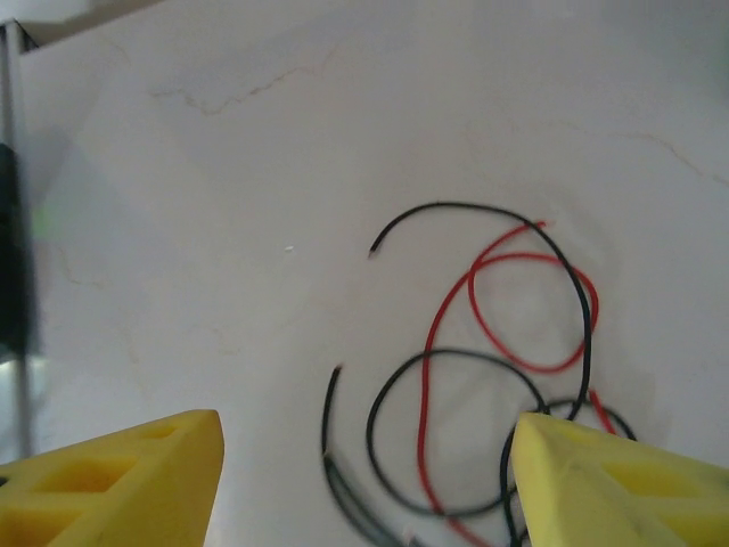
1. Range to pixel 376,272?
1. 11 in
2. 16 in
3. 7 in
1
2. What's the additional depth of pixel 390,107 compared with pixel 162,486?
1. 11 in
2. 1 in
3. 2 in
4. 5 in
1
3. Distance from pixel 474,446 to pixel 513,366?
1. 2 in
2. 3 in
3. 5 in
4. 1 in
1
